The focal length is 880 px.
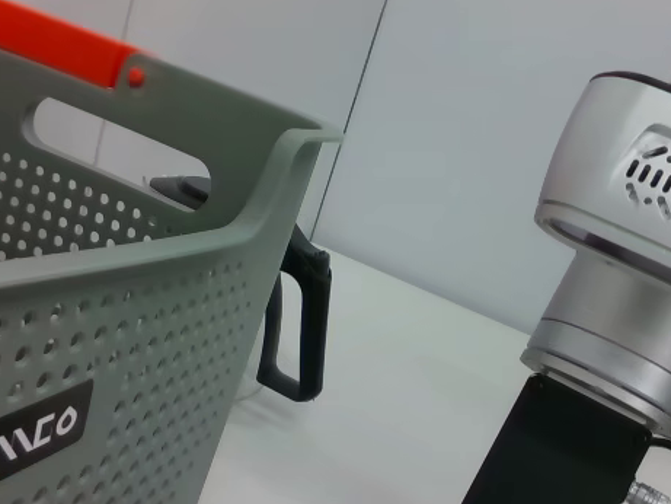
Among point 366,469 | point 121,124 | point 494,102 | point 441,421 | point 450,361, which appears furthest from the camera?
point 494,102

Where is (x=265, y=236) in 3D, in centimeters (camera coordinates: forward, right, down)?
(34.0, -2.7, -0.6)

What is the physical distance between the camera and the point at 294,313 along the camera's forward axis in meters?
0.712

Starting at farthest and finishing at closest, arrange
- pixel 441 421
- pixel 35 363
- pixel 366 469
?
pixel 441 421 → pixel 366 469 → pixel 35 363

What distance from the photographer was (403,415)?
61.5 centimetres

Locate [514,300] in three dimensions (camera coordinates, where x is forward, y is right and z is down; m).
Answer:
(0.943, 0.191, 0.052)

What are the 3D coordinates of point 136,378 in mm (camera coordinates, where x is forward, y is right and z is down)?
(287, -65, 41)

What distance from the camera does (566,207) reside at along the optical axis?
27.2cm

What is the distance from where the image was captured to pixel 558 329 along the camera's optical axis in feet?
0.986

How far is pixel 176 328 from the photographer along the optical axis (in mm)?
301

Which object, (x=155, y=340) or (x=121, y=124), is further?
(x=121, y=124)

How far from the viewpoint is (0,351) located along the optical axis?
22.0 cm

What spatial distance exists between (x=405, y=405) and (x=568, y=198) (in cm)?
38.4

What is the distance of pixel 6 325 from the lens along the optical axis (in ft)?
0.715

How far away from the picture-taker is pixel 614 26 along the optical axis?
2.883ft

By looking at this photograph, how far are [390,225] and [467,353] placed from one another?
237 millimetres

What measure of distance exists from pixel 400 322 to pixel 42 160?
0.440 m

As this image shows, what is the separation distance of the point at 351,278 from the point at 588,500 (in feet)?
2.096

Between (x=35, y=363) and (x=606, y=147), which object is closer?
(x=35, y=363)

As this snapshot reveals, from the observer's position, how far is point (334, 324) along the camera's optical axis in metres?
0.761

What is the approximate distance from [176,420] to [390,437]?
26.7 cm

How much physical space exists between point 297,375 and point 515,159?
0.436 meters

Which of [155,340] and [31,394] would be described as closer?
[31,394]
